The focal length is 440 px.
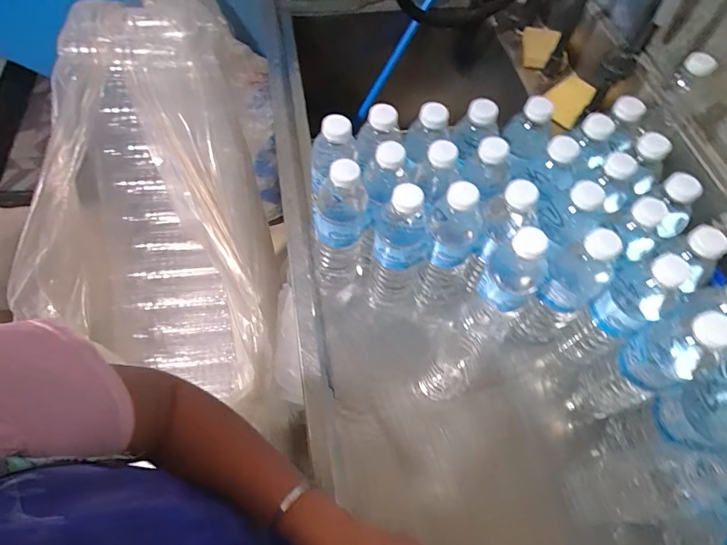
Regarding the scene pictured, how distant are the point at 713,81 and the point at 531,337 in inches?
22.65

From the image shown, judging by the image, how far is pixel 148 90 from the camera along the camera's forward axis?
619 millimetres

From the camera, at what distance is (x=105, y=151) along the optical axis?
752 mm

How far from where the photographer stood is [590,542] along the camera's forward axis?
21.53 inches

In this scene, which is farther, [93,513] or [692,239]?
[692,239]

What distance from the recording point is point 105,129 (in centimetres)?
75.0

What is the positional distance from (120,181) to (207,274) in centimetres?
21.6

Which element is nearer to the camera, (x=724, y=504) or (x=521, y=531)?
(x=724, y=504)

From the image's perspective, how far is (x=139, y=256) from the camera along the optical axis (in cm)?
83.2

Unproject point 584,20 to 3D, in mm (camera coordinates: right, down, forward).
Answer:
(425, -484, 849)

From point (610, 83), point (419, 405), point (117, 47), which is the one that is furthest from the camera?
point (610, 83)

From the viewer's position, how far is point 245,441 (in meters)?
0.40

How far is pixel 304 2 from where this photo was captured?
3.332 feet

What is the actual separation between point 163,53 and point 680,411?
77.9cm

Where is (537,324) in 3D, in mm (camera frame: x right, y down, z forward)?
(221, 67, 562)

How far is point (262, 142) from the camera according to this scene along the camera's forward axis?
1319 millimetres

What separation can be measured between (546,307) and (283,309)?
618mm

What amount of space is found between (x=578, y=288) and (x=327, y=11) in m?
0.87

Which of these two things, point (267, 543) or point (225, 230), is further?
point (225, 230)

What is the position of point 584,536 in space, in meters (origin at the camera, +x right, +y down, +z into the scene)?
(0.276, 0.330, 0.552)

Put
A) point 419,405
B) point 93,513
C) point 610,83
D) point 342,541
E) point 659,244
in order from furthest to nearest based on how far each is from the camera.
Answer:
point 610,83
point 419,405
point 659,244
point 342,541
point 93,513

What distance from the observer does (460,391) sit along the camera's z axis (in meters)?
0.56

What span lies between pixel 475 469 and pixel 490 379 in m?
0.16
